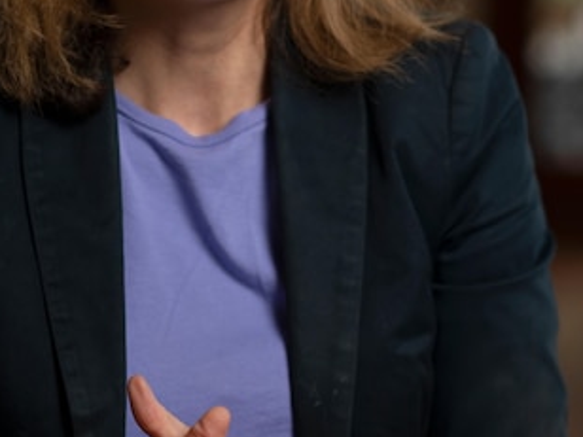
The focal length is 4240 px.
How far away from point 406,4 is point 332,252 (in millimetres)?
308

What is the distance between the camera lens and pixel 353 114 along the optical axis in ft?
9.76

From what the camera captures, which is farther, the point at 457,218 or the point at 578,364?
the point at 578,364

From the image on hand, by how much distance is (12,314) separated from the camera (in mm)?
2764

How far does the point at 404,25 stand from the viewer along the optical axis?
3.05m

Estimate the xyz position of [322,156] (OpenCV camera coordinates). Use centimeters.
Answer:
(2, -4, 294)

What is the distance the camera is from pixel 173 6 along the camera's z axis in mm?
2939

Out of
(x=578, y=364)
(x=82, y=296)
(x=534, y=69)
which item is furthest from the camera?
(x=534, y=69)

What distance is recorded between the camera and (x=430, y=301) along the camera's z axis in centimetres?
293

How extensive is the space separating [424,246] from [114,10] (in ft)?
0.94

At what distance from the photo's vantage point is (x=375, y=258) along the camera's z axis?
2.90m

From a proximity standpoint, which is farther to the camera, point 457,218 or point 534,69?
point 534,69

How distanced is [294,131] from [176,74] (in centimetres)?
10

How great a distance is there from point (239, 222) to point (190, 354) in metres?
0.12

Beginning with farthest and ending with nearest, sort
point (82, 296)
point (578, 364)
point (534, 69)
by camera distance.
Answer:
1. point (534, 69)
2. point (578, 364)
3. point (82, 296)

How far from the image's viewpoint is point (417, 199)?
2.94 m

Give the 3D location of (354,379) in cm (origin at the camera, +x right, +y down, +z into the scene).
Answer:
(4, 11, 285)

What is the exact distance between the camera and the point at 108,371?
9.05 feet

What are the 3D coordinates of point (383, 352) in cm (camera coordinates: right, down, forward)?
(6, 9, 287)

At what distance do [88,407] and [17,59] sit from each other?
262 millimetres

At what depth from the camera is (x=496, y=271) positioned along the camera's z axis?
2982mm

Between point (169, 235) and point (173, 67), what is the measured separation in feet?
0.48

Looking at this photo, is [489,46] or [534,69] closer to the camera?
[489,46]
